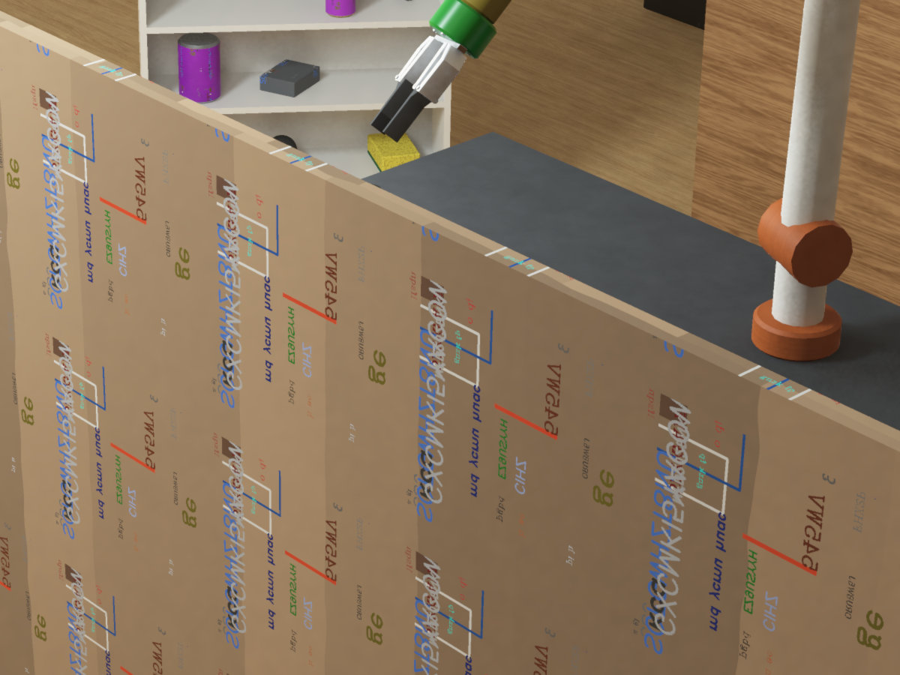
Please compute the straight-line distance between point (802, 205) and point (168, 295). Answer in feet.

3.1 feet

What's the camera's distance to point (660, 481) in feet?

5.6 feet

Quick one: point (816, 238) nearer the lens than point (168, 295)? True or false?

false

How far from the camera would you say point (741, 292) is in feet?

9.9 feet

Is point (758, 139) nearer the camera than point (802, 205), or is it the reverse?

point (802, 205)

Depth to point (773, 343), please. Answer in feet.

9.4 feet

